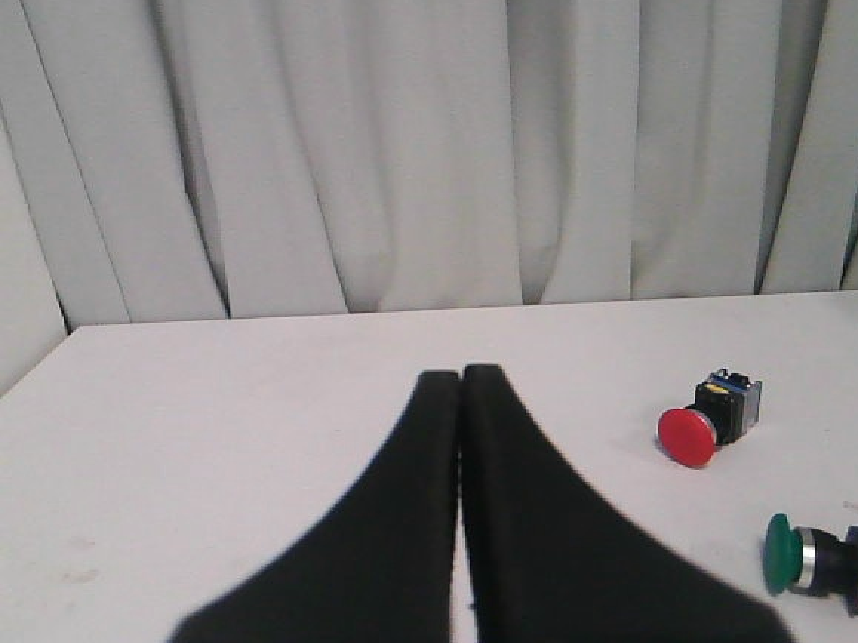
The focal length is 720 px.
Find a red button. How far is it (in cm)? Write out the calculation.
Location: (686, 433)
Opposite edges: (686, 409), (686, 465)
Size in the image = 465 - 409 = 56 px
True size: about 3.9 cm
Distance = focal length * true size / size in the image = 720 * 3.9 / 56 = 50.1 cm
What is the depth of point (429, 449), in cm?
9.7
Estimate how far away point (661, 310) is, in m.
0.727
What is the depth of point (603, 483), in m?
0.479
